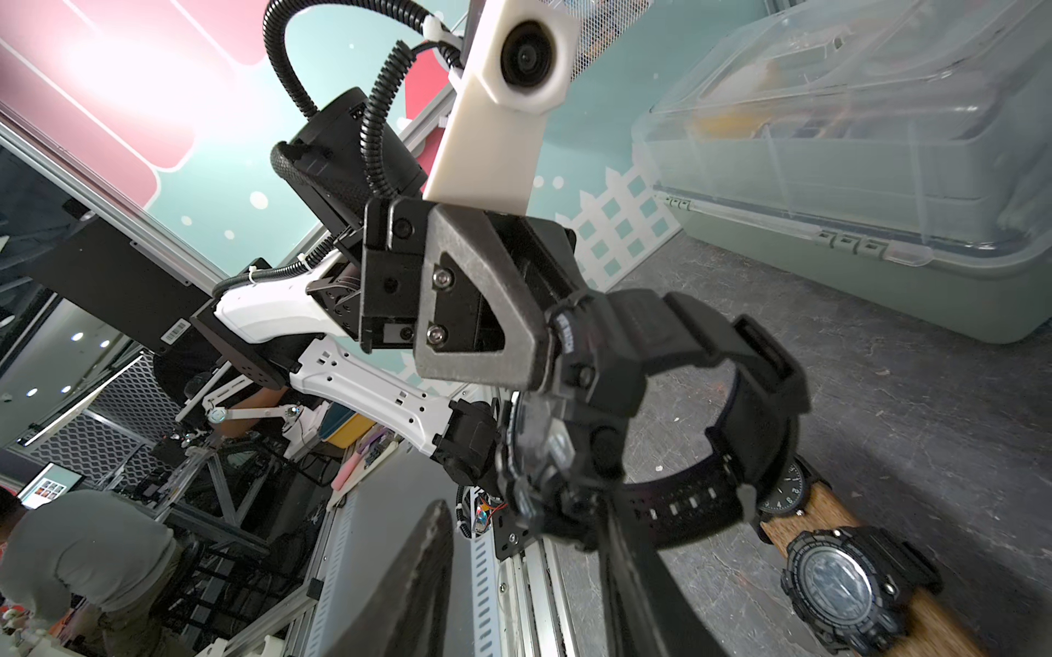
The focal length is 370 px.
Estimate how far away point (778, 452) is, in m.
0.111
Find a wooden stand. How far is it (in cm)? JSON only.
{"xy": [937, 637], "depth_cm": 17.9}
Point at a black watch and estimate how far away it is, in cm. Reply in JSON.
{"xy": [852, 573], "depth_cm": 20.1}
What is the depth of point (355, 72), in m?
0.566
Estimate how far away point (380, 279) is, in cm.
15.6
